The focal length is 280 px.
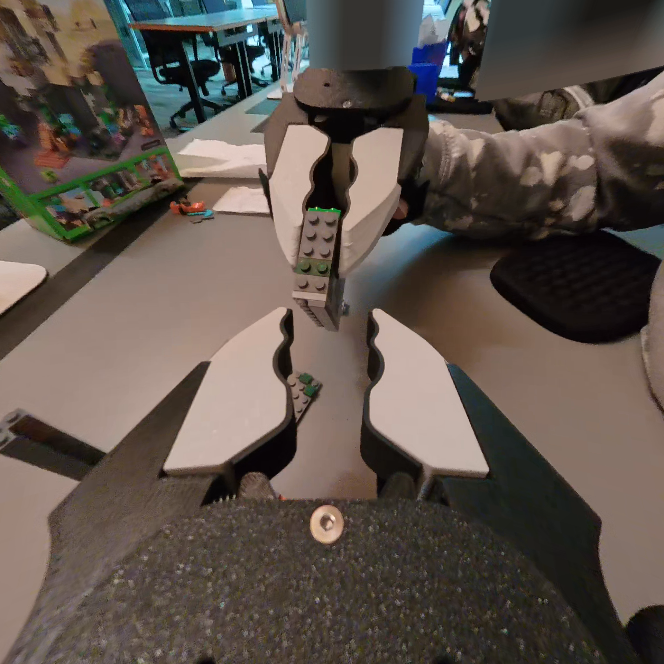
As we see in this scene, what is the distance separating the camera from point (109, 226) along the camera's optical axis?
381 mm

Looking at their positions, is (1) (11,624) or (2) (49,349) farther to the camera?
(2) (49,349)

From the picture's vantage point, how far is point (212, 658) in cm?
3.6

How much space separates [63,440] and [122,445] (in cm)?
12.6

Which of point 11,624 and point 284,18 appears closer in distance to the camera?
point 11,624

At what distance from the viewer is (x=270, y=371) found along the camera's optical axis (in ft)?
0.289

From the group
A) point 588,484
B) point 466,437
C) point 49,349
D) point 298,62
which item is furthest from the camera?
point 298,62

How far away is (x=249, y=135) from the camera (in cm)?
65.9

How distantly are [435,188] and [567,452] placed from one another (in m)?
0.246

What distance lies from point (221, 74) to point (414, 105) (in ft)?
19.269

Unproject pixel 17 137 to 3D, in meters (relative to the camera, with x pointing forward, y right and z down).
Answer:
(0.290, -0.327, -0.203)

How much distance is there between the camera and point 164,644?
3.7cm

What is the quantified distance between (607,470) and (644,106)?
31.4 centimetres

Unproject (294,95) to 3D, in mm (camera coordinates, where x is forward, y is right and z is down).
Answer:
(167, -22, -141)

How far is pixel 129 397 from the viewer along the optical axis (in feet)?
0.717

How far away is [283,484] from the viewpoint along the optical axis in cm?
17.9

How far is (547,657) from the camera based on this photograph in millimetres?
37
